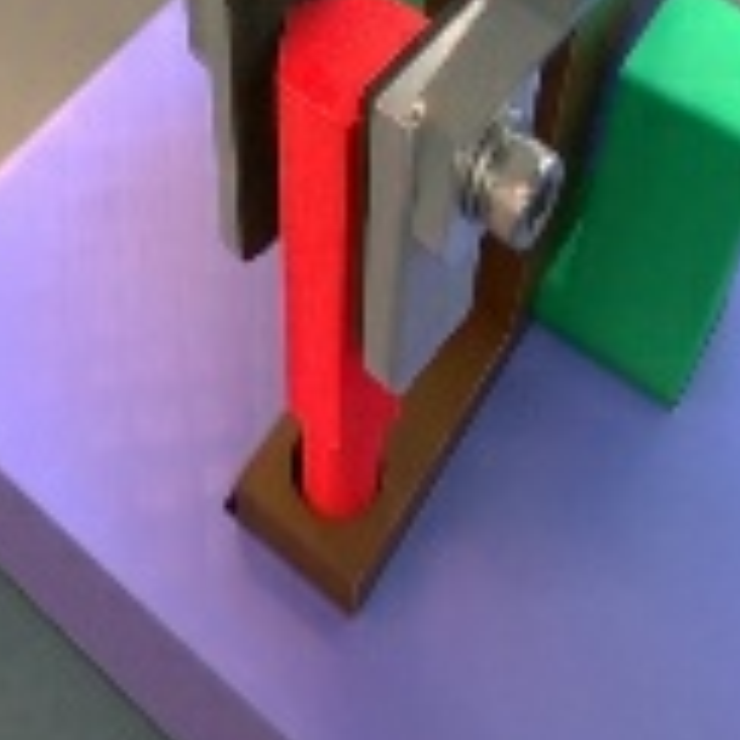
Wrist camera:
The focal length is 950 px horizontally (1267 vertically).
Judging by eye, pixel (439, 506) is 20.0 cm from the camera.
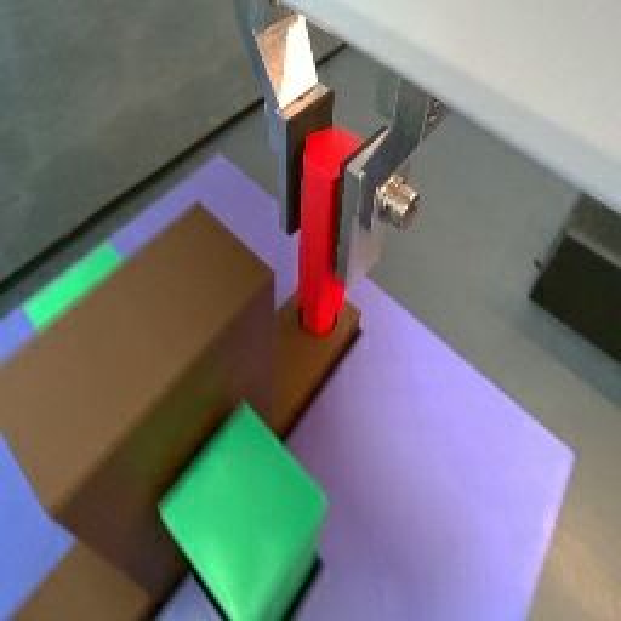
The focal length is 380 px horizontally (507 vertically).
Judging by eye, pixel (190, 23) is 32.4 cm from the camera.
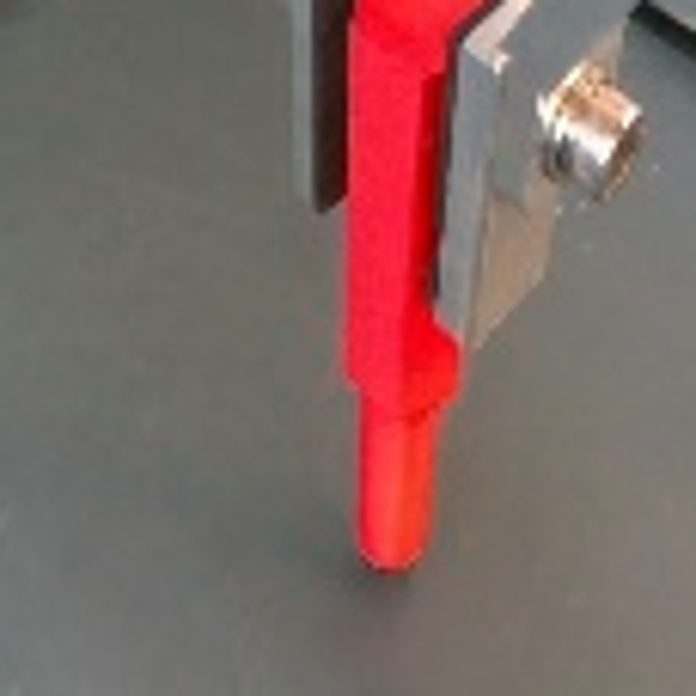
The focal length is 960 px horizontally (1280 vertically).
Judging by eye, pixel (558, 656) is 19.8 cm from the camera.
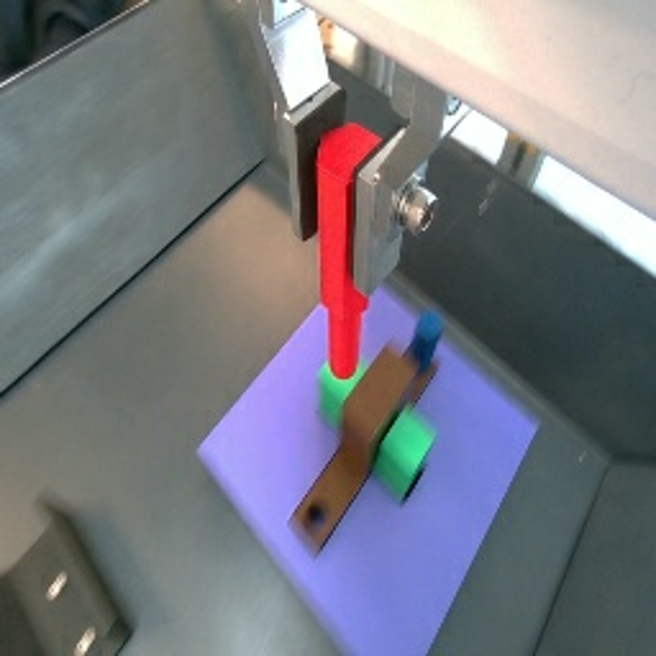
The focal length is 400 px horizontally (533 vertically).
Judging by eye, pixel (616, 183) is 6.0 cm from the camera.
